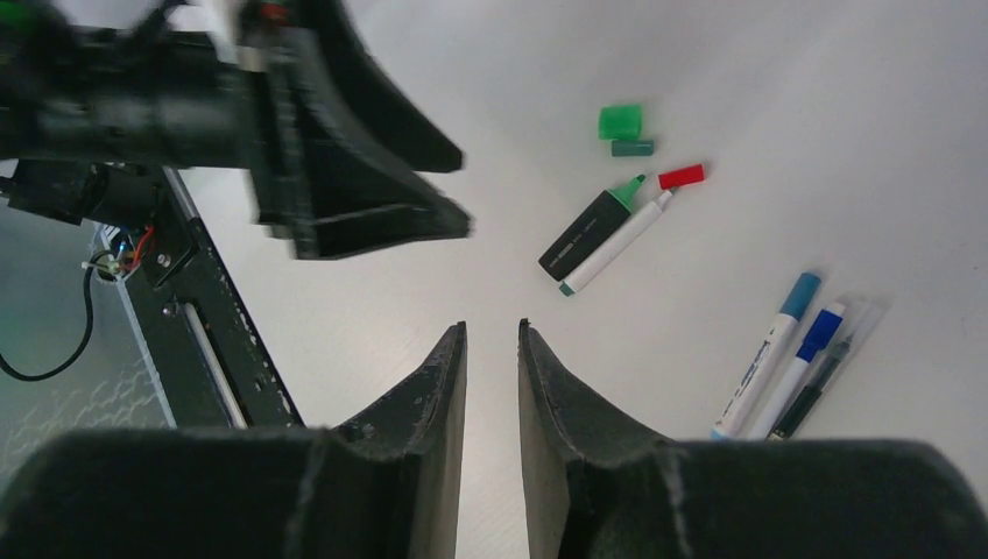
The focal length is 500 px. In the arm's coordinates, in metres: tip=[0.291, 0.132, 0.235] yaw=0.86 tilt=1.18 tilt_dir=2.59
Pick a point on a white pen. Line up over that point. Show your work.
White pen: pixel (728, 425)
Spot straight below the gripper: (609, 379)
Offset right in the image ≈ 0.073 m
Offset up in the image ≈ -0.030 m
Image right, in the arm's axes = (cos(yaw), sin(yaw)) = (cos(0.86), sin(0.86)) = (0.652, 0.758)
Image up, in the arm's axes = (-sin(yaw), cos(yaw)) = (-0.758, 0.652)
Move = offset right · image right + offset up · image up = 0.073 · (0.652, 0.758) + (-0.030) · (-0.758, 0.652) = (0.070, 0.036) m
New position = tip + move = (0.291, 0.132) + (0.070, 0.036) = (0.361, 0.168) m
Length of the move = √(0.070² + 0.036²) = 0.079 m
Lined up before the move (within 0.02 m)? 0.079 ≥ 0.02, so no
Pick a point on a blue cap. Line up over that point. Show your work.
Blue cap: pixel (807, 284)
Spot straight below the gripper: (609, 379)
Offset right in the image ≈ 0.128 m
Offset up in the image ≈ 0.056 m
Image right, in the arm's axes = (cos(yaw), sin(yaw)) = (cos(0.86), sin(0.86)) = (0.652, 0.758)
Image up, in the arm's axes = (-sin(yaw), cos(yaw)) = (-0.758, 0.652)
Move = offset right · image right + offset up · image up = 0.128 · (0.652, 0.758) + 0.056 · (-0.758, 0.652) = (0.041, 0.134) m
New position = tip + move = (0.291, 0.132) + (0.041, 0.134) = (0.332, 0.266) m
Length of the move = √(0.041² + 0.134²) = 0.140 m
Lined up before the move (within 0.02 m)? 0.140 ≥ 0.02, so no
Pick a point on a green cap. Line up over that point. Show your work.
Green cap: pixel (622, 192)
Spot straight below the gripper: (609, 379)
Offset right in the image ≈ 0.018 m
Offset up in the image ≈ 0.133 m
Image right, in the arm's axes = (cos(yaw), sin(yaw)) = (cos(0.86), sin(0.86)) = (0.652, 0.758)
Image up, in the arm's axes = (-sin(yaw), cos(yaw)) = (-0.758, 0.652)
Move = offset right · image right + offset up · image up = 0.018 · (0.652, 0.758) + 0.133 · (-0.758, 0.652) = (-0.089, 0.100) m
New position = tip + move = (0.291, 0.132) + (-0.089, 0.100) = (0.202, 0.232) m
Length of the move = √((-0.089)² + 0.100²) = 0.134 m
Lined up before the move (within 0.02 m)? 0.134 ≥ 0.02, so no
